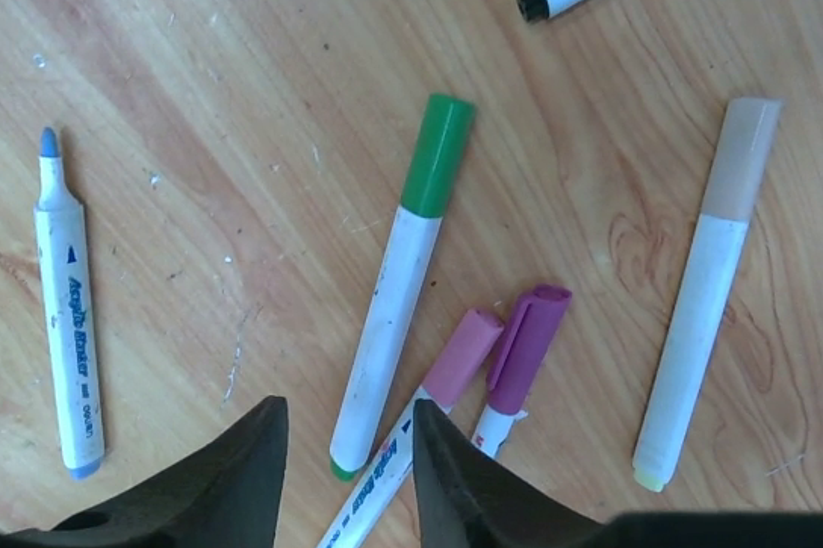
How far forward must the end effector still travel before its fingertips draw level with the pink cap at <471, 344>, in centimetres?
That'd be 3.0 centimetres.

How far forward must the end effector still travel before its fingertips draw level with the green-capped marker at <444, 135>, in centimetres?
That'd be 5.3 centimetres.

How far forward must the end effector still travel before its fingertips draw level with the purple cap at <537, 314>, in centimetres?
That'd be 3.3 centimetres.

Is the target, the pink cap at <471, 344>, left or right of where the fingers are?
Confirmed: right.

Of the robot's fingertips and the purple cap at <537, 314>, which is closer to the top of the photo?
The purple cap at <537, 314> is closer to the top edge than the robot's fingertips.

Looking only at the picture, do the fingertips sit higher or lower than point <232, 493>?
In the picture, the fingertips appear higher than point <232, 493>.

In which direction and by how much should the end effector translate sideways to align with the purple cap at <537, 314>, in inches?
Probably 2.1 inches to the right.

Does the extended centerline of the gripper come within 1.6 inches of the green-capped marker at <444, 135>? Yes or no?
no

